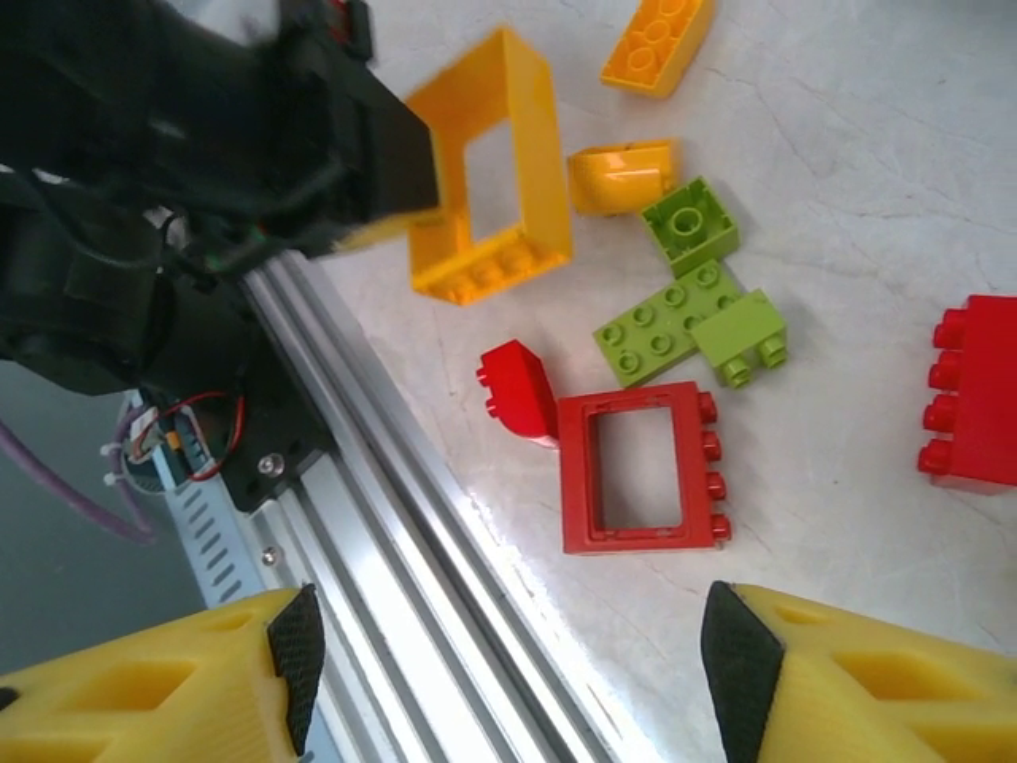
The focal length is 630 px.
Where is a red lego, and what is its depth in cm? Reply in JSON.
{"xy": [701, 528], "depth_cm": 22.8}
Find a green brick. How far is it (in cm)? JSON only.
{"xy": [690, 223], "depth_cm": 27.9}
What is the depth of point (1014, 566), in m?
0.213
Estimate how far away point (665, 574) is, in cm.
25.8
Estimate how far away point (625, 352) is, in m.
0.276
